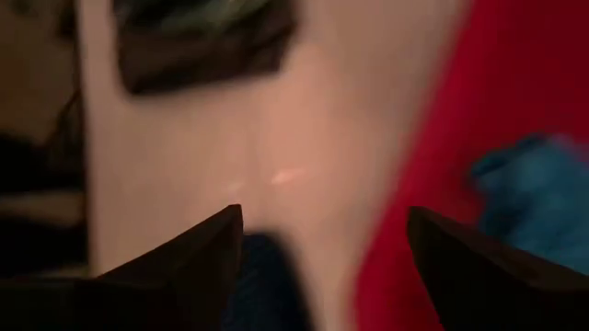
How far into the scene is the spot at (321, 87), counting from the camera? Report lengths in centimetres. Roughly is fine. 42 cm
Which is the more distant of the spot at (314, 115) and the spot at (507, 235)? the spot at (314, 115)
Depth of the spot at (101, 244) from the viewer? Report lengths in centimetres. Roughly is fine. 44 cm
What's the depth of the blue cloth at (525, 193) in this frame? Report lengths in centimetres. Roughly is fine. 28 cm
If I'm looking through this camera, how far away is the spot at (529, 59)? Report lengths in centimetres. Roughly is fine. 36 cm
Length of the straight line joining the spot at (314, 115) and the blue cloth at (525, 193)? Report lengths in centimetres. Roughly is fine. 25 cm
